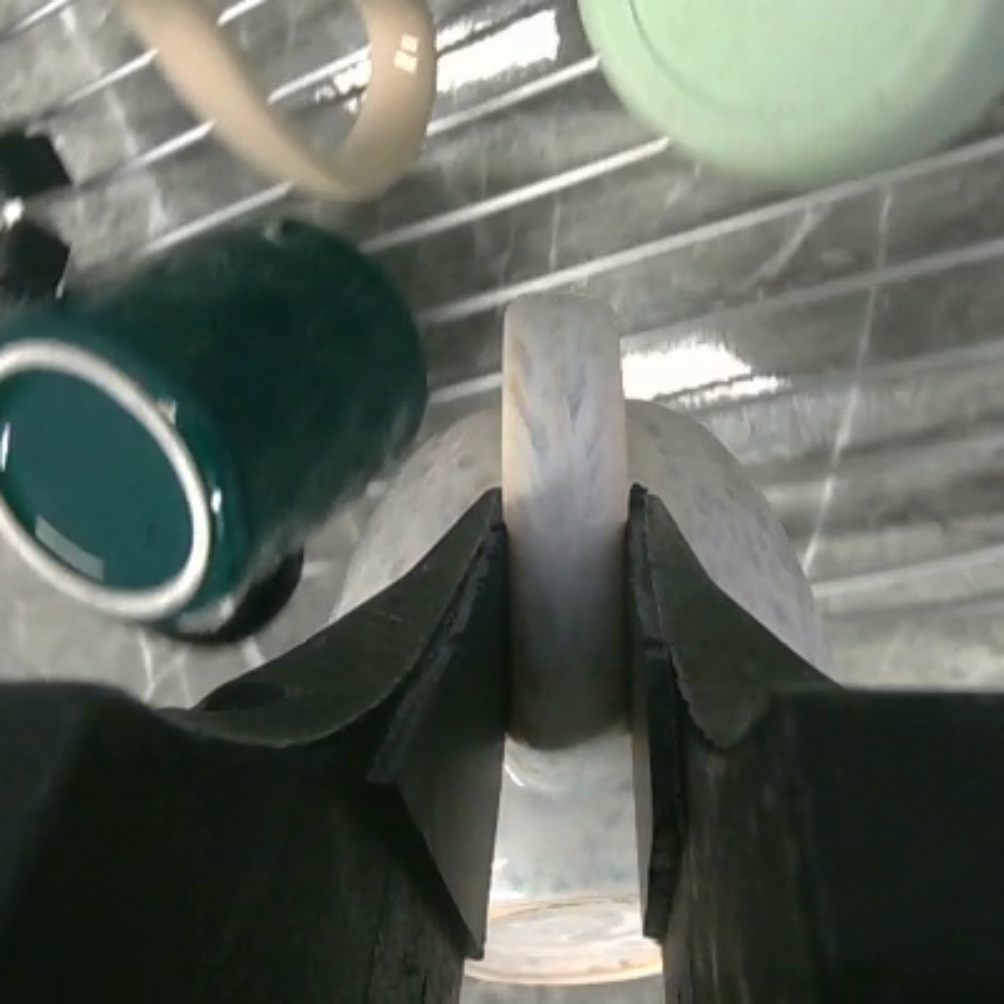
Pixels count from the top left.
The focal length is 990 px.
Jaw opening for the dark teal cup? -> I'd say 0.113 metres.
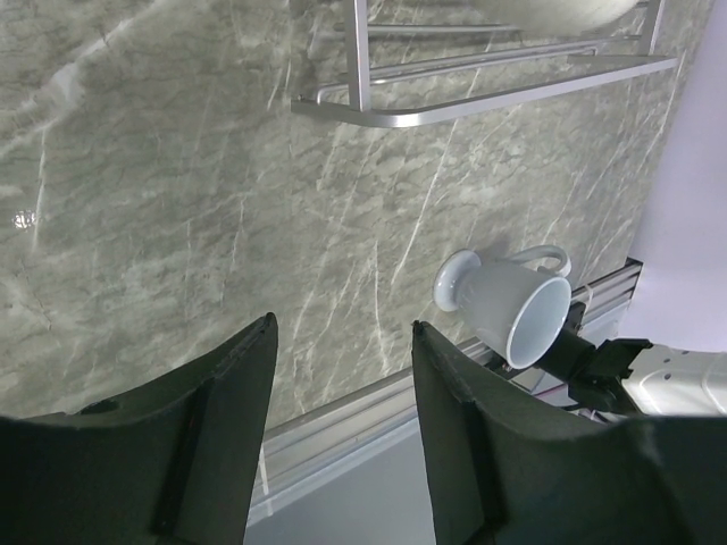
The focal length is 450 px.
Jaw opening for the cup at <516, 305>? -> I'd say 0.113 metres.
